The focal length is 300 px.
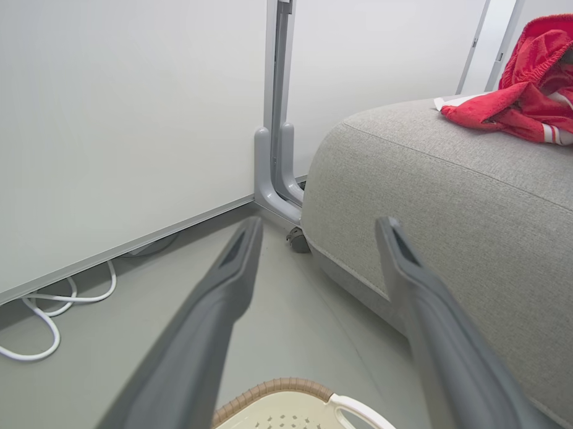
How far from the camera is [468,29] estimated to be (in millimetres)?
1135

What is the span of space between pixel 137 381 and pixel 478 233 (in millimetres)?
340

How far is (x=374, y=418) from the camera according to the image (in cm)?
25.4

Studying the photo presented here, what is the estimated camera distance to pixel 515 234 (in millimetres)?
278

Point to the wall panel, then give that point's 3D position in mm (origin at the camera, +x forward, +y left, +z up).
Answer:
[87, 114], at (452, 279, 142)

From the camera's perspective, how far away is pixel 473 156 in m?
0.33

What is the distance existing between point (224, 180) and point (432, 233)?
467 millimetres

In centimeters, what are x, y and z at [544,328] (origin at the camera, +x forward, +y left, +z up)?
(27.2, -26.2, -11.8)

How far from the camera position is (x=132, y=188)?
0.55 metres

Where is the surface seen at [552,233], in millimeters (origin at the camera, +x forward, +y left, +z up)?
(257, -257, -19)

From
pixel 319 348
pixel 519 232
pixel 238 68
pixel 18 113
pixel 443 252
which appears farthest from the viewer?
pixel 238 68

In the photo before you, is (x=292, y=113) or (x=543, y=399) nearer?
(x=543, y=399)

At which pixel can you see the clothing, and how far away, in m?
(551, 95), 0.312 m

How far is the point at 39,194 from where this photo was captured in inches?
18.04

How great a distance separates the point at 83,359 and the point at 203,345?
54.1 cm

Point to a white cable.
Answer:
(28,357)

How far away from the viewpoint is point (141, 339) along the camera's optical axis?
1.692 feet

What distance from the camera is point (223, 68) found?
0.56 meters

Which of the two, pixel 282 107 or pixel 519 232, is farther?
pixel 282 107

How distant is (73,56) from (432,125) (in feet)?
1.58
